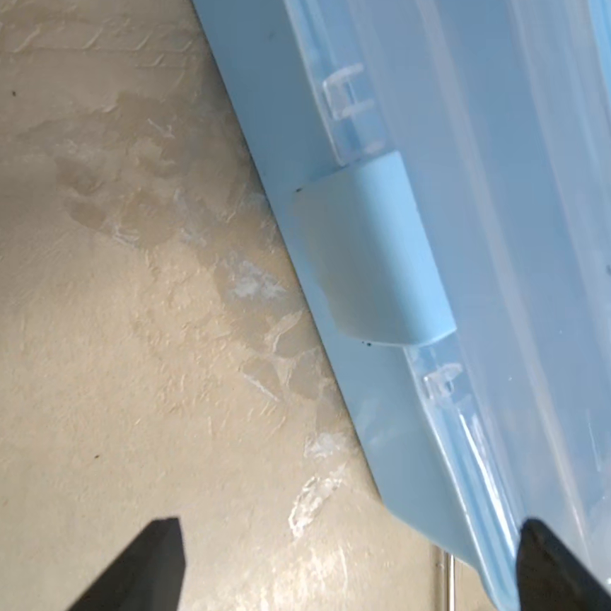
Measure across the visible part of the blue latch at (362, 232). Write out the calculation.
Real size ≈ 4.5 cm
Endpoints: (342, 169), (399, 345)
Size in pixels = √((399 - 342)² + (345 - 169)²) = 185 px
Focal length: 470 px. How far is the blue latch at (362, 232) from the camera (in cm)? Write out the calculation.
Depth = focal length × real size / size in pixels = 470 × 4.5 / 185 = 11.4 cm
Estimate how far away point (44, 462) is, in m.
0.15
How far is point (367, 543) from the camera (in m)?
0.21
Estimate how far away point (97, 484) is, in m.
0.16
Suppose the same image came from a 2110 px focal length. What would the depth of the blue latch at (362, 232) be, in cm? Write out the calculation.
Depth = focal length × real size / size in pixels = 2110 × 4.5 / 185 = 51.3 cm
